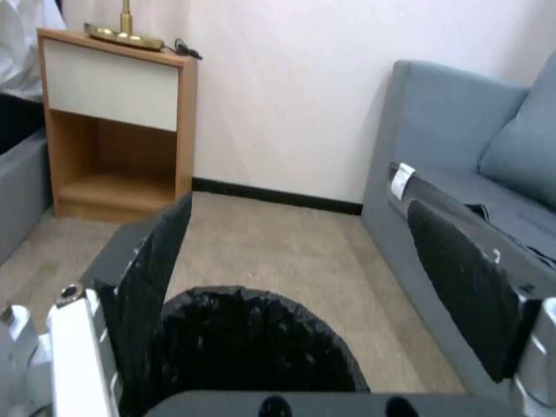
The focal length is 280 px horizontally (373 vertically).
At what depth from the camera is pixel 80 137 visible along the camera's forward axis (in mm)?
1021

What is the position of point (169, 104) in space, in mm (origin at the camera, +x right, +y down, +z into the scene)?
(-335, -239, 874)

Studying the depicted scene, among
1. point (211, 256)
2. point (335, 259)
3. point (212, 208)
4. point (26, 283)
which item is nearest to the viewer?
point (26, 283)

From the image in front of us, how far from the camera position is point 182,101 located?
0.897 meters

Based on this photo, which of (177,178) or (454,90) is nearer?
(177,178)

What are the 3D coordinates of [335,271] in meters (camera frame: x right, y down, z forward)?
(0.207, 0.172, 1.016)

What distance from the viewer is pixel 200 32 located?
1106mm

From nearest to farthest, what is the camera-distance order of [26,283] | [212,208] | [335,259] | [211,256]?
[26,283]
[211,256]
[335,259]
[212,208]

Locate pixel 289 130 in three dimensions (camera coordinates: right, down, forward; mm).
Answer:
(54, -260, 1272)

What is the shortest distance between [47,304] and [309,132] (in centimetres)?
102.2

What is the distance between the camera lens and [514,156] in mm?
1048

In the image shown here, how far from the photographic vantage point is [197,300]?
360 mm

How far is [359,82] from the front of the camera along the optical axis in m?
1.238

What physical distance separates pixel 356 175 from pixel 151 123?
924 mm

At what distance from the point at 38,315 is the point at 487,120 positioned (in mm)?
1563

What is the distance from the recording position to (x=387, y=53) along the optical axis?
1.210m

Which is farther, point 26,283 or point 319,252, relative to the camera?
point 319,252

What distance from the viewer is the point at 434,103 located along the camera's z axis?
45.06 inches

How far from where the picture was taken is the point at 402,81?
3.790 feet

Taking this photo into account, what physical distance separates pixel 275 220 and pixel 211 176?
13.27 inches

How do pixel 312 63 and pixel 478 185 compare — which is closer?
pixel 478 185

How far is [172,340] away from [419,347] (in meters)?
0.721

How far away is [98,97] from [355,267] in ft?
3.137
